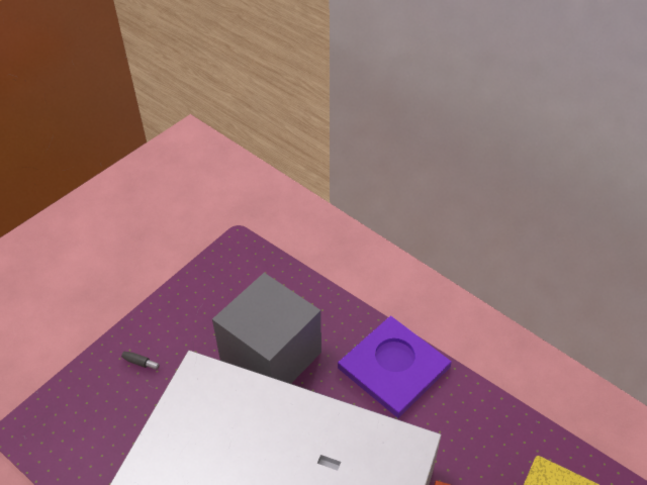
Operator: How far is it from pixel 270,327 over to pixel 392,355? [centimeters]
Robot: 11.5
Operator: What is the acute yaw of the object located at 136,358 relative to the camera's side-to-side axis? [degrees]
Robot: 22
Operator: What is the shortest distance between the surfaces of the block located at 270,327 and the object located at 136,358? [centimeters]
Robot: 5.0
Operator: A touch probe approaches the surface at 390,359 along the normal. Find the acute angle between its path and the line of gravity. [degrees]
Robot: 0
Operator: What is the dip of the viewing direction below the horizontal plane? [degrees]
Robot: 49
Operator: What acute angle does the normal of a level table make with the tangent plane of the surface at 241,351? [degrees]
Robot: 0
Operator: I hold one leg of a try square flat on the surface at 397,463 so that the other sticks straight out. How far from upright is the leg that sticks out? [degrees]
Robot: 0
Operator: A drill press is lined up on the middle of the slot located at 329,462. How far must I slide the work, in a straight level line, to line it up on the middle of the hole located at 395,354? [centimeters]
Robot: 13.1
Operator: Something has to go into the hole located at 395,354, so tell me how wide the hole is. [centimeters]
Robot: 3.3
